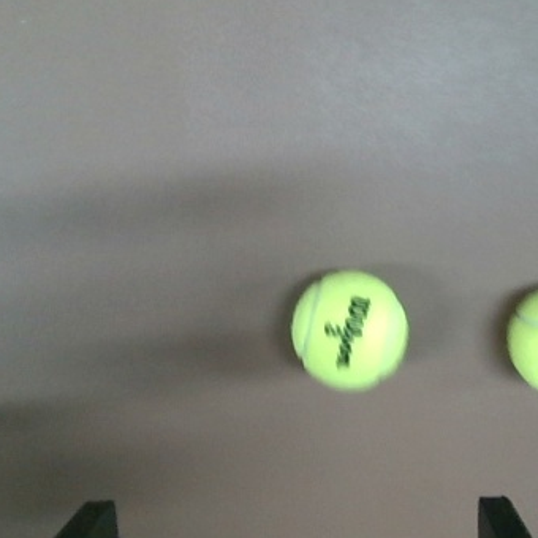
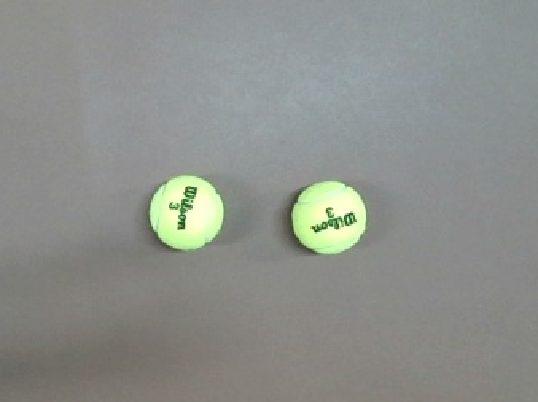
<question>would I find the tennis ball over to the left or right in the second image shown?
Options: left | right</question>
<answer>left</answer>
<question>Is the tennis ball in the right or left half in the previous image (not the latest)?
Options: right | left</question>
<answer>right</answer>
